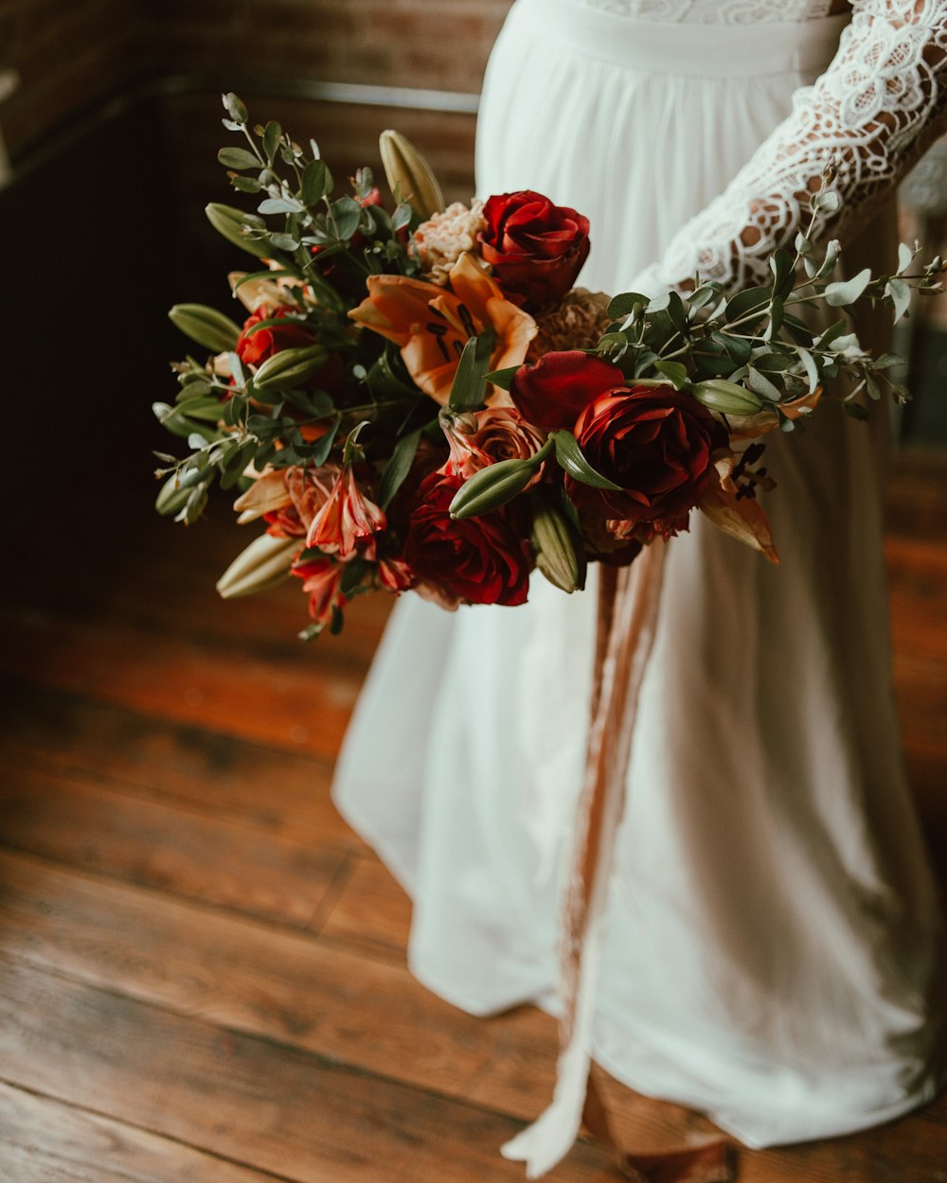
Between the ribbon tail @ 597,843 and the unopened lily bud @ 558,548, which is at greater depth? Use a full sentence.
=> For the ribbon tail @ 597,843 versus the unopened lily bud @ 558,548, the deeper object is the ribbon tail.
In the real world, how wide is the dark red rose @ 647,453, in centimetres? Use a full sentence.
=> A grasp on the dark red rose @ 647,453 requires a jaw opening of about 9.1 centimetres.
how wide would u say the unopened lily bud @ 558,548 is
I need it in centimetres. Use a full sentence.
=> The real width of the unopened lily bud @ 558,548 is roughly 2.8 centimetres.
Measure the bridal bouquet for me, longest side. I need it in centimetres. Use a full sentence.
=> Measured along its longest side, the bridal bouquet is about 44.9 centimetres.
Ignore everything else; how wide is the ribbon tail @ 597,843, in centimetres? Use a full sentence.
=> The estimated width of the ribbon tail @ 597,843 is 2.6 centimetres.
